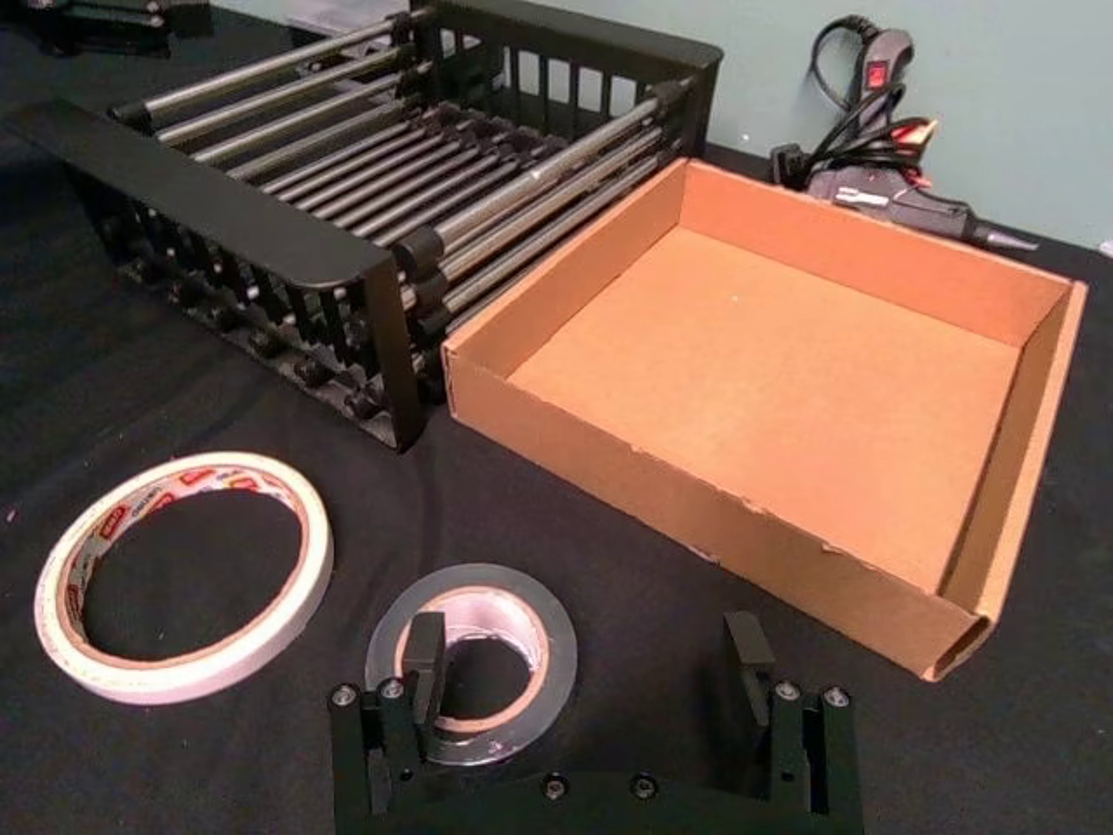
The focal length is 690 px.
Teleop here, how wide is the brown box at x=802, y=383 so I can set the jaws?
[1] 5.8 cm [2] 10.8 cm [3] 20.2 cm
[3] 20.2 cm
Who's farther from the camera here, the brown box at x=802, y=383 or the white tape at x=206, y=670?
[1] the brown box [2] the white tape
[1] the brown box
